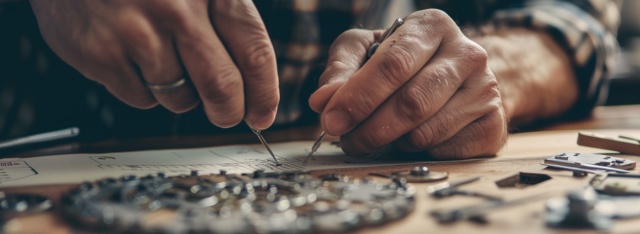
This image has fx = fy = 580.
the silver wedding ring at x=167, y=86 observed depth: 29.6cm
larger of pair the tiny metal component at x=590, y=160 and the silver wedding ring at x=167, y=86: the tiny metal component
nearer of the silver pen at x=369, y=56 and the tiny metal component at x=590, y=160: the tiny metal component
